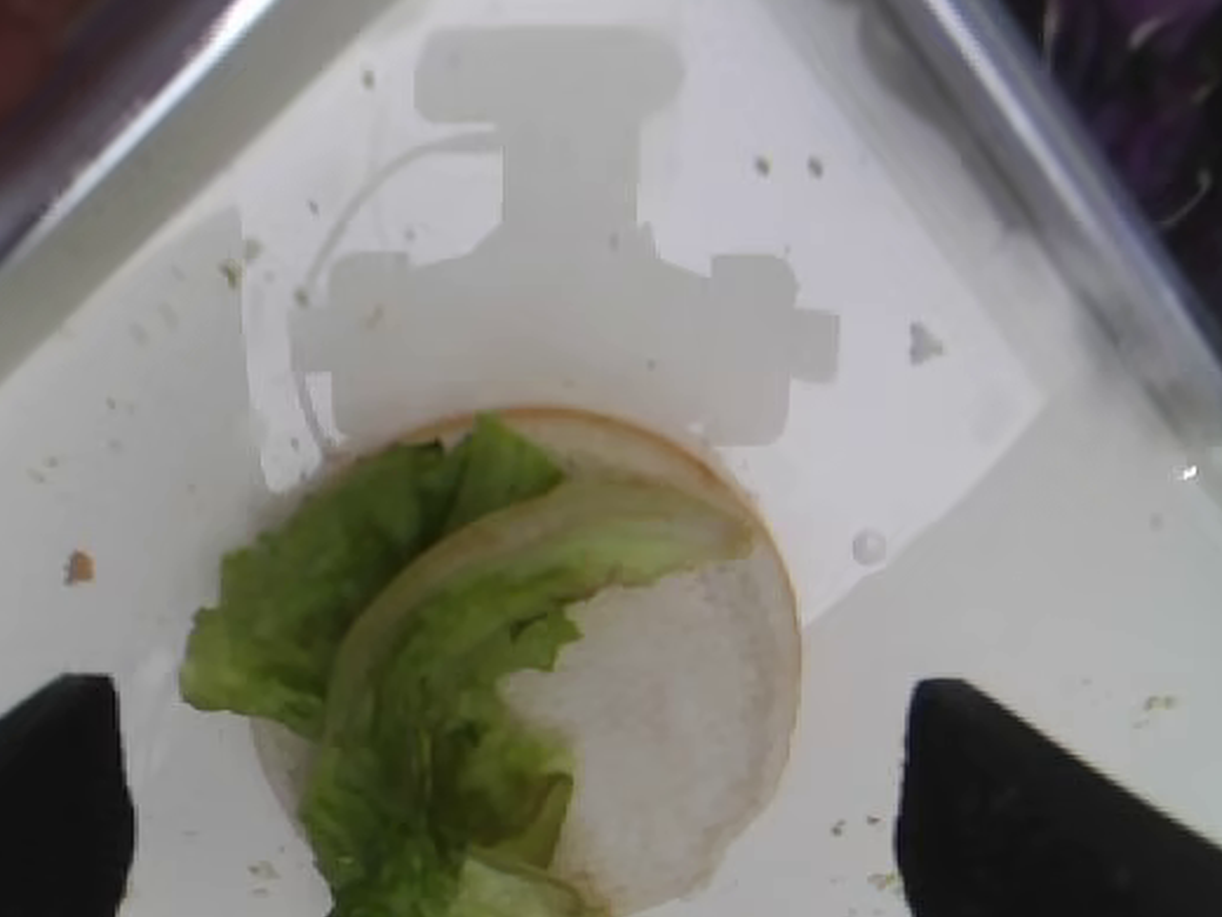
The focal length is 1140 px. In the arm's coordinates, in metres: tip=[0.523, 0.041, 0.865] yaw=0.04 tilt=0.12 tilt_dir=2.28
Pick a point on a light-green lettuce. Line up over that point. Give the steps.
Light-green lettuce: at (428, 699)
Spot straight below the gripper: (539, 580)
Offset right in the picture ≈ -0.017 m
Offset up in the picture ≈ -0.020 m
Picture right, in the arm's axes = (cos(yaw), sin(yaw)) = (cos(0.04), sin(0.04)) = (0.999, 0.040)
Picture up, in the arm's axes = (-sin(yaw), cos(yaw)) = (-0.040, 0.999)
Move = offset right × picture right + offset up × picture up = -0.017 × (0.999, 0.040) + (-0.020) × (-0.040, 0.999) = (-0.016, -0.021) m
New position = tip + move = (0.523, 0.041) + (-0.016, -0.021) = (0.507, 0.020) m
Length of the move = √((-0.016)² + (-0.021)²) = 0.026 m
Already lined up (within 0.02 m)? 0.026 ≥ 0.02, so no
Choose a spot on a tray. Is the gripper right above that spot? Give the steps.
Tray: at (981, 603)
Spot straight below the gripper: (539, 580)
Offset right in the picture ≈ 0.076 m
Offset up in the picture ≈ -0.016 m
Picture right, in the arm's axes = (cos(yaw), sin(yaw)) = (cos(0.04), sin(0.04)) = (0.999, 0.040)
Picture up, in the arm's axes = (-sin(yaw), cos(yaw)) = (-0.040, 0.999)
Move = offset right × picture right + offset up × picture up = 0.076 × (0.999, 0.040) + (-0.016) × (-0.040, 0.999) = (0.077, -0.013) m
New position = tip + move = (0.523, 0.041) + (0.077, -0.013) = (0.600, 0.028) m
Length of the move = √(0.077² + (-0.013)²) = 0.078 m
Lined up (within 0.02 m)? 0.078 ≥ 0.02, so no
